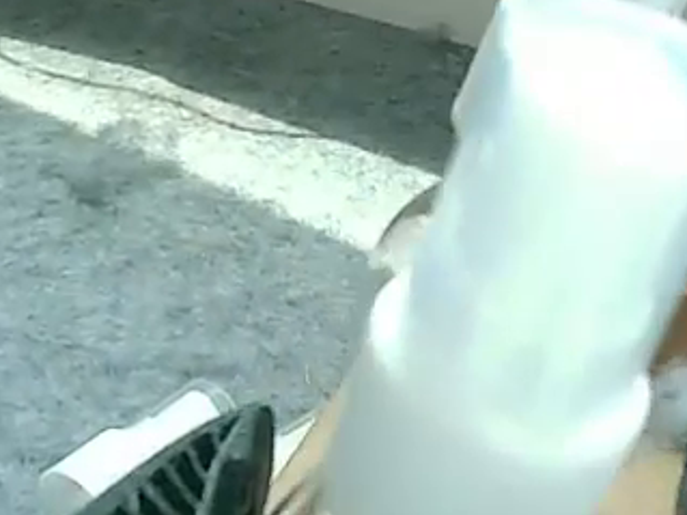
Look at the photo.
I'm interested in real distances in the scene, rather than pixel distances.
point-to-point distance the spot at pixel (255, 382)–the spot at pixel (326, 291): 4 cm
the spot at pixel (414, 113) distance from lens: 36 cm
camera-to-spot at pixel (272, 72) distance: 38 cm
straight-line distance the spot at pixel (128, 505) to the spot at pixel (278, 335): 15 cm
